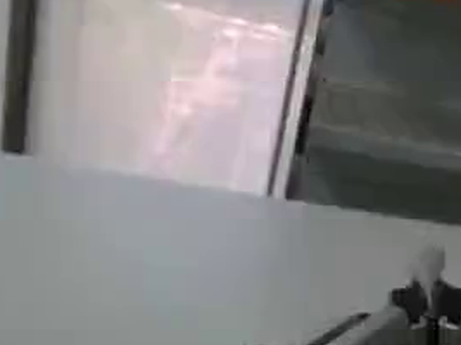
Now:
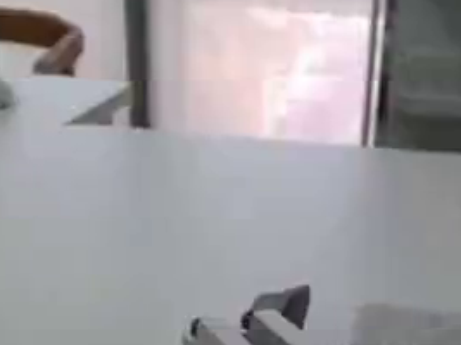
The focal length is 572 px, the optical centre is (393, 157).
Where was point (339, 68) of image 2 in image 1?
[254, 80]
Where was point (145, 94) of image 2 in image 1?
[28, 87]
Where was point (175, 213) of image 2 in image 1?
[17, 291]
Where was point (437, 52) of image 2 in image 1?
[361, 81]
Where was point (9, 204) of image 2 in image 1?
out of view
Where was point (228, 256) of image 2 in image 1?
out of view
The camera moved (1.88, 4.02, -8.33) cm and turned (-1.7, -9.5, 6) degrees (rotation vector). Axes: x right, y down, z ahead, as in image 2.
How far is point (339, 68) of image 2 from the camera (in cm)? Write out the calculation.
Match in image 1: (254, 80)
Lens distortion: small
With the camera's turn undone = (254, 80) rotated by (1.7, 9.5, -6) degrees = (343, 75)
Disparity in y = 75 - 68 = 7 px, too small to triangulate
Estimated depth ≈ 169.6 cm
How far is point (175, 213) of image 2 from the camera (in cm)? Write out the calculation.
Match in image 1: (17, 291)
Lens distortion: too large to triangulate
Estimated depth ≈ 42.4 cm
